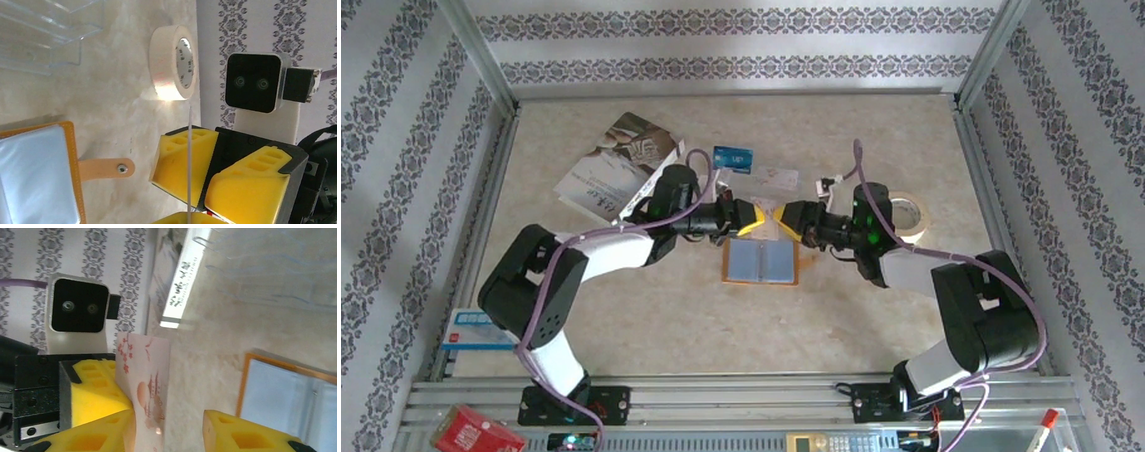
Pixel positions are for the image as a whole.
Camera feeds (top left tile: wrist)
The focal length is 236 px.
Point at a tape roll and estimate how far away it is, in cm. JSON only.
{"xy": [174, 62], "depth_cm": 33.9}
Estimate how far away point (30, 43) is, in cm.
17.3
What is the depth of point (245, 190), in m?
0.108
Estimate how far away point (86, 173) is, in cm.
22.3
